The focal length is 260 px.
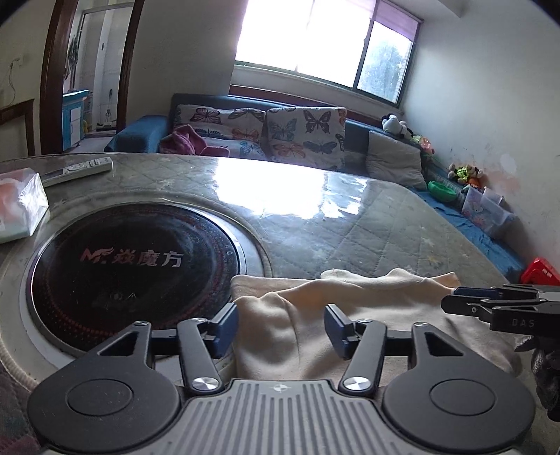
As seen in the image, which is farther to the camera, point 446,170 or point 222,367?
point 446,170

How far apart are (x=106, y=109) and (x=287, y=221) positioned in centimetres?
409.5

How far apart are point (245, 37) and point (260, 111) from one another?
1189mm

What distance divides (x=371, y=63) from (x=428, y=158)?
4.337 feet

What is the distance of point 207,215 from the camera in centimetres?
31.9

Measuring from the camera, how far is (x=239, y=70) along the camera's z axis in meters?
2.013

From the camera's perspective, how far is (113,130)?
9.317ft

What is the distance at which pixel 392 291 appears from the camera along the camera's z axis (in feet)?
0.762

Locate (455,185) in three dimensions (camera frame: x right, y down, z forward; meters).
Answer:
(1.493, -0.535, 1.836)

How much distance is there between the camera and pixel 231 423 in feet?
0.144

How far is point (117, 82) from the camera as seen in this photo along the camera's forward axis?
2.615m

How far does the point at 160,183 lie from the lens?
36.1cm

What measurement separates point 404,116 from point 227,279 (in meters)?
3.235

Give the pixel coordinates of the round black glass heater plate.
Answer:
(133, 263)

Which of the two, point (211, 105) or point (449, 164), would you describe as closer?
point (211, 105)

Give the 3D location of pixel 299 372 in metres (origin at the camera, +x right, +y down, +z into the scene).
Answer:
(0.011, 0.079, 0.152)

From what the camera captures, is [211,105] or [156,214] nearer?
[156,214]

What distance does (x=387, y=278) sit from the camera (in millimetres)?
242

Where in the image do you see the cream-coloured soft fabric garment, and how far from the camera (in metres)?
[315, 315], 0.194 metres
